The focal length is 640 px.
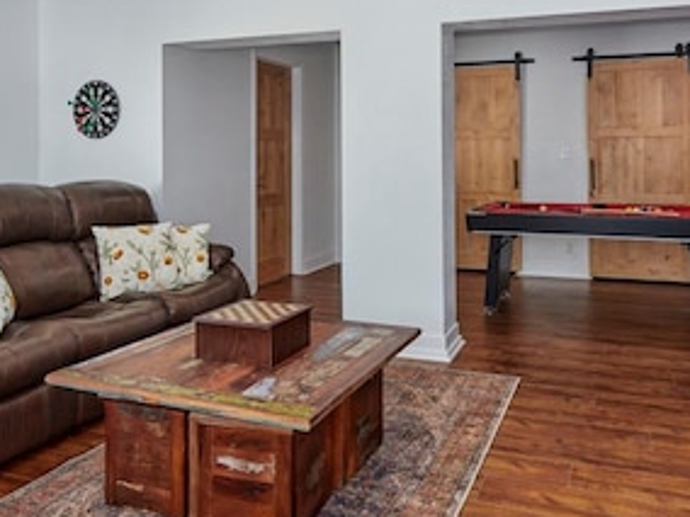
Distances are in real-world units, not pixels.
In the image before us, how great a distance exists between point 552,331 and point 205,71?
3315mm

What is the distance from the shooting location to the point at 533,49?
5780 mm

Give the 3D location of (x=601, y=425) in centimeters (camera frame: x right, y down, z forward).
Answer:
(117, 74, 298)

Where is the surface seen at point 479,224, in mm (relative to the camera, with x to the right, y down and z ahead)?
(1022, -277, 4751)

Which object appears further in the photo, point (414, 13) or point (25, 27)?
point (25, 27)

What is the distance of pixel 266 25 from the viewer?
4183mm

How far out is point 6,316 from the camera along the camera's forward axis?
10.3ft

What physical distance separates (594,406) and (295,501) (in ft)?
5.52

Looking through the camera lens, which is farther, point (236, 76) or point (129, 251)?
point (236, 76)

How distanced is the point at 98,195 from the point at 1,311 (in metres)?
1.26

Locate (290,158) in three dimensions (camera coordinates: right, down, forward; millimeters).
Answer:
(-539, -1054, 6549)

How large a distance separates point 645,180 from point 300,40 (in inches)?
133

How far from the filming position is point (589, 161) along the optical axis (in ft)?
18.8

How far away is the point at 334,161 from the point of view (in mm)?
7221

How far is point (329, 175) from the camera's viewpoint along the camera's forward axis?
7159 millimetres

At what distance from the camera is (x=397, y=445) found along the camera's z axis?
285 centimetres

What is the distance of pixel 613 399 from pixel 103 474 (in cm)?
232

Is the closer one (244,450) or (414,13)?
(244,450)

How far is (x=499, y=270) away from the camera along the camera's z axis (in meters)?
4.93

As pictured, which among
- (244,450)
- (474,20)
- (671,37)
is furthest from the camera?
(671,37)

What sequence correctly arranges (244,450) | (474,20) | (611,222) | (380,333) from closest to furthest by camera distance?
(244,450) < (380,333) < (474,20) < (611,222)

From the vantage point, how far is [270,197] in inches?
247

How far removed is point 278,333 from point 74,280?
185 centimetres
